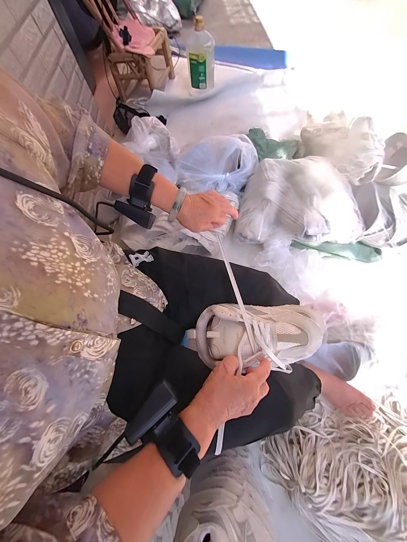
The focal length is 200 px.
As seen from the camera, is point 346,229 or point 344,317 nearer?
point 344,317

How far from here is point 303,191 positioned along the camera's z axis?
0.772 m

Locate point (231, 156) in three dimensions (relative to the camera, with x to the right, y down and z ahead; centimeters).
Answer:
(11.1, -46.3, 81.6)

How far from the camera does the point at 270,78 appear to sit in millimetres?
1403

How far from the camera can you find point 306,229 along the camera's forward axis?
28.63 inches

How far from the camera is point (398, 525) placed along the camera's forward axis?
1.581ft

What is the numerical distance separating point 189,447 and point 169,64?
82.45 inches

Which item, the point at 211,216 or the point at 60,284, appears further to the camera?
the point at 211,216

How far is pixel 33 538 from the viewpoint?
0.151 meters

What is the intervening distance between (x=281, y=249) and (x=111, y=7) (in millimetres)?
1768

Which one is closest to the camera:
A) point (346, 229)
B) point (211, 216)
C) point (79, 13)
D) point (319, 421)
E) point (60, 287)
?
point (60, 287)

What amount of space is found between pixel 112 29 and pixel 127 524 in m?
2.045

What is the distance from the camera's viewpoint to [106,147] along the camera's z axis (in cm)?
29.4

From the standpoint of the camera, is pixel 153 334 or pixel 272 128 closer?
pixel 153 334

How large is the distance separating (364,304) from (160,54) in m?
2.034

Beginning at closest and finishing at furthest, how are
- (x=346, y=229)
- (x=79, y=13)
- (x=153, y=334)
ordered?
(x=153, y=334), (x=346, y=229), (x=79, y=13)

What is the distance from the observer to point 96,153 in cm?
28.8

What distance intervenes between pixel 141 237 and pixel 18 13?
0.817 metres

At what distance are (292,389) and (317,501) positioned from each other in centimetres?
37.0

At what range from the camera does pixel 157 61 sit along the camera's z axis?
147.5 centimetres

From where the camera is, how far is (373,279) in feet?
2.831

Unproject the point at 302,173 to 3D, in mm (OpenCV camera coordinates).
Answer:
(377, -372, 780)

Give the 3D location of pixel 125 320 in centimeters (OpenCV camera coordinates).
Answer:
(-10.4, 6.7, 26.4)
